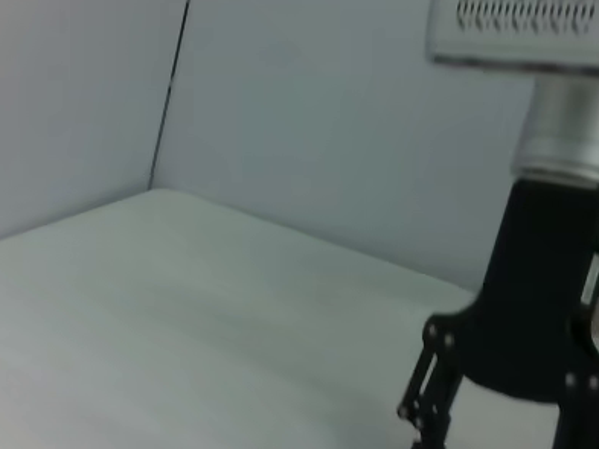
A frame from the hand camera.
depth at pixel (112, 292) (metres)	0.605
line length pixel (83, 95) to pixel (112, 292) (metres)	0.171
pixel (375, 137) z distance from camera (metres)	0.806
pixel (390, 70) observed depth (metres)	0.788
